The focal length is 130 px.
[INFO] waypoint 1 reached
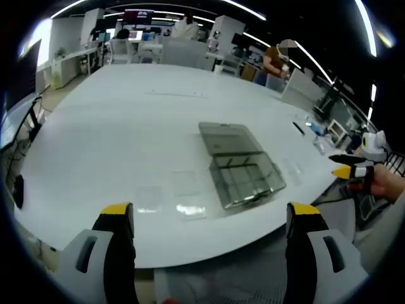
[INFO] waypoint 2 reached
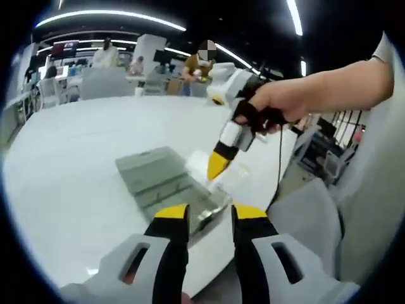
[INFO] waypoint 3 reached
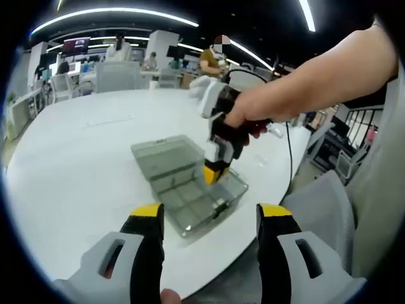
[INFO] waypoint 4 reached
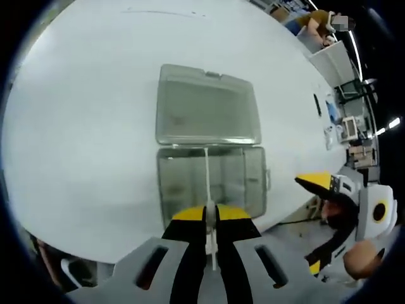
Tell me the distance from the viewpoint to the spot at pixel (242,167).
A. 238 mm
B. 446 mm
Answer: A
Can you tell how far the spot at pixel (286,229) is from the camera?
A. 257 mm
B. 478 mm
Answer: A
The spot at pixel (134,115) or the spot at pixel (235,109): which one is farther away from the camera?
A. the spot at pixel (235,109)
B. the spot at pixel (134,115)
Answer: A
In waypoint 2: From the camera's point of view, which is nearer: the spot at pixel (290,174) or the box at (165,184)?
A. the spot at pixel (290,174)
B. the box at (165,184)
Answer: B
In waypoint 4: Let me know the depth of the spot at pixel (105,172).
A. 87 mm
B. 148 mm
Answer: B
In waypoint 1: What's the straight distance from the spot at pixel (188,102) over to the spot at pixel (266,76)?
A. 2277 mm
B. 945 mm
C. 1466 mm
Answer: C
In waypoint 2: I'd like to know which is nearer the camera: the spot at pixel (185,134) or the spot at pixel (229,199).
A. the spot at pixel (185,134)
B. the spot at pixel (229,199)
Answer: B
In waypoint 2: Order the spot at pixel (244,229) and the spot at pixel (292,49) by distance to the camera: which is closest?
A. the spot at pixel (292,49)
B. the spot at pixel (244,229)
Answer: B
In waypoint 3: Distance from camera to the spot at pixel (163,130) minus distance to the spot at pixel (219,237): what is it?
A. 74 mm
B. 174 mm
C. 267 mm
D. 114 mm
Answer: C
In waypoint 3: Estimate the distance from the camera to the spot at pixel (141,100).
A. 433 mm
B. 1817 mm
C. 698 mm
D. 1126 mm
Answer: C
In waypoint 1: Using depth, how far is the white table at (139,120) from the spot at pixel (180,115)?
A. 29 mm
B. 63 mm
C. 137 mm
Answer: C
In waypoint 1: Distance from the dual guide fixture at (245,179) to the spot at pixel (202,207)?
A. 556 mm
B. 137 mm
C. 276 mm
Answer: B
